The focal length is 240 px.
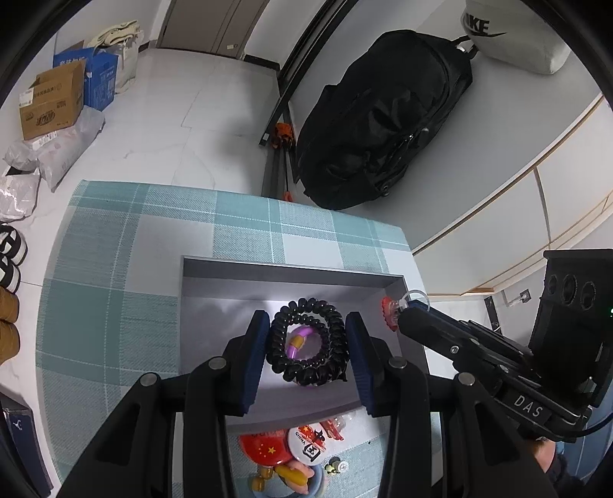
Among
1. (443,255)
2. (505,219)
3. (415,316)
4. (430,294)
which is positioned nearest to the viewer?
(415,316)

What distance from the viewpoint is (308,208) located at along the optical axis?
0.281 meters

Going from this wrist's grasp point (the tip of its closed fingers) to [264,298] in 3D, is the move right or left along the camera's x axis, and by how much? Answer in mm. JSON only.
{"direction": "left", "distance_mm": 33}

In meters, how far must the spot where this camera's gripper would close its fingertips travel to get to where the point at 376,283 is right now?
0.099

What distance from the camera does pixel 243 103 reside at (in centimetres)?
112.3

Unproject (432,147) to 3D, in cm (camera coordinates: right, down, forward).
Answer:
(25.6, -23.1, 38.7)

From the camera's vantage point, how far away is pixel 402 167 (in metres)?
0.403

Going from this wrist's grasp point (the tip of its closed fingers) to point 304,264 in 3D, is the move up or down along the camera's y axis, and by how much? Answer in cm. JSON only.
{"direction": "up", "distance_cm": 3.2}

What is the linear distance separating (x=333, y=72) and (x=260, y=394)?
1.081 m

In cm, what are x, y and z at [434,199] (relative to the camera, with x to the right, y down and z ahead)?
(24.5, -11.8, 39.3)

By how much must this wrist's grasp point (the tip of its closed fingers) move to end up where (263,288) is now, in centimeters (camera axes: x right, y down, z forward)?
(-3.2, -1.5, 4.4)

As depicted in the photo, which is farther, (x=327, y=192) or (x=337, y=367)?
(x=327, y=192)

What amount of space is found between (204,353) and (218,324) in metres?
0.026

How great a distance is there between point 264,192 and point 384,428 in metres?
0.829

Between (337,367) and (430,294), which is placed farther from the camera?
(430,294)

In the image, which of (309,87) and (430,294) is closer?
(430,294)

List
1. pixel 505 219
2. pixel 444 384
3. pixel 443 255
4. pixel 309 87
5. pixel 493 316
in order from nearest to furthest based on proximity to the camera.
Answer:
pixel 444 384
pixel 505 219
pixel 443 255
pixel 309 87
pixel 493 316

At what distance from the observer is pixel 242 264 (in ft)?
0.455

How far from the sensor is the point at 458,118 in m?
0.323

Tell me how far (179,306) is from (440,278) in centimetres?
74.3

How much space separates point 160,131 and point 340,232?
0.957 m

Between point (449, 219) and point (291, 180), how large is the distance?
26.53 inches

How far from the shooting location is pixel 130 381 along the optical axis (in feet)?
0.377

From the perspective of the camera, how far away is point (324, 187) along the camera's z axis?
1.576ft

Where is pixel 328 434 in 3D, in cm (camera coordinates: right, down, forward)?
(1.9, 14.3, 15.7)

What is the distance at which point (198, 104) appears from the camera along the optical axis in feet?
3.098

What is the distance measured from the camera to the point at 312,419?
116 mm
